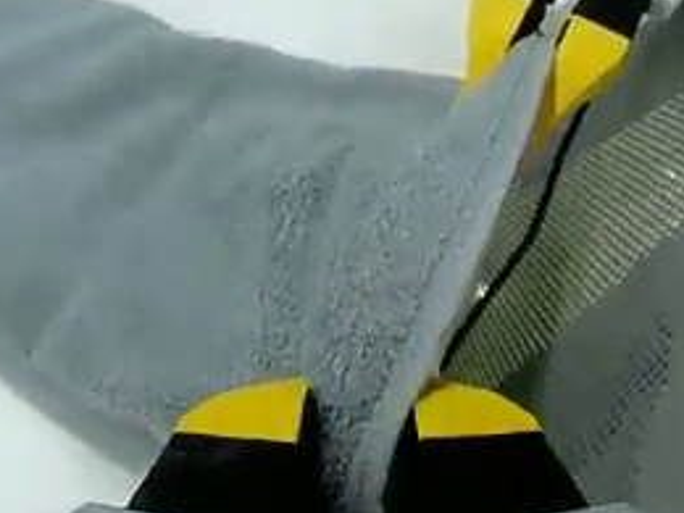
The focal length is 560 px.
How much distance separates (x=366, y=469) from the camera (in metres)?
0.10

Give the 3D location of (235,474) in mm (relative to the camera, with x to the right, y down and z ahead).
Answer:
(-17, 35, 83)

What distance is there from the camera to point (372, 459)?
0.321ft

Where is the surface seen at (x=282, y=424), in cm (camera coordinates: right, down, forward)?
(-1.1, 3.1, 9.8)

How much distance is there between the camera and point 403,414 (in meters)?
0.10

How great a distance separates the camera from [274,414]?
101 mm

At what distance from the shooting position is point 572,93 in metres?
0.16

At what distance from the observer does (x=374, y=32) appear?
32.5cm

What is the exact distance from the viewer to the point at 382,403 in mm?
104

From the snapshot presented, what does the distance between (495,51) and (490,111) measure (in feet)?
0.11

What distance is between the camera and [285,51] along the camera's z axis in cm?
30.6

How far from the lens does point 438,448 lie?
86 mm

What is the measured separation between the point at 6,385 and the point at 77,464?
0.04m

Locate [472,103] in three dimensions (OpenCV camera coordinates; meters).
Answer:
(0.040, -0.046, 0.163)
